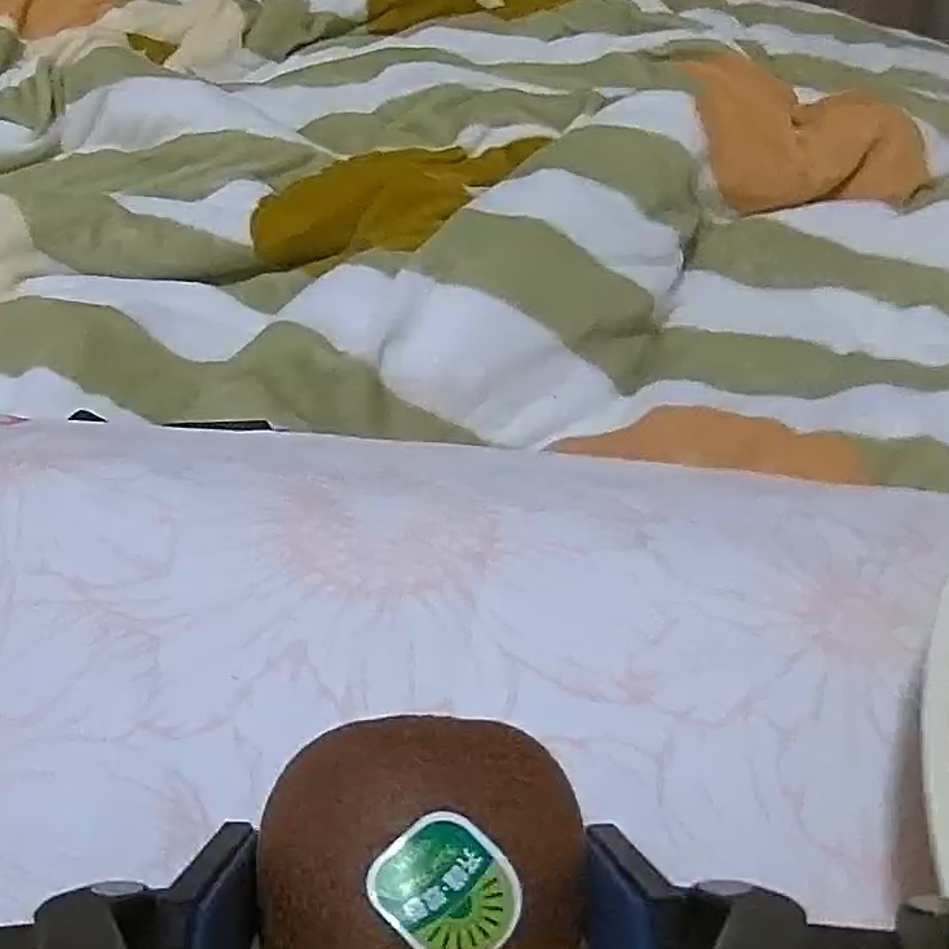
Q1. How broad is the green sticker?
A1. 2.1 centimeters

Q2. Range to the green sticker?
1: 25.1 centimeters
2: 12.6 centimeters
3: 8.9 centimeters
4: 17.8 centimeters
A2. 2

